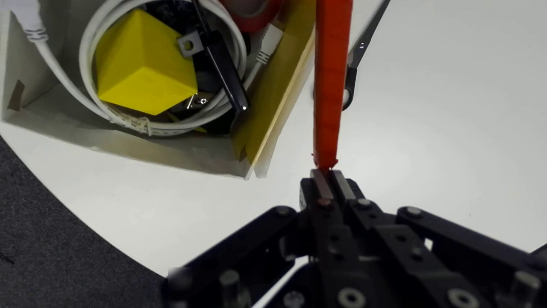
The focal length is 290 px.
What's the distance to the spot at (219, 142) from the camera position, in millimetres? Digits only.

299

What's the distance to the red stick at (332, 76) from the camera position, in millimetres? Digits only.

139

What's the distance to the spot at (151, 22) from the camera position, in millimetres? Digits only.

202

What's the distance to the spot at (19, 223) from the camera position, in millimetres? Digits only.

1119

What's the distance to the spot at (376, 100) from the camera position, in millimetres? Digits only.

366

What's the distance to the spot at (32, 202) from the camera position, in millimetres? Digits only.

1092

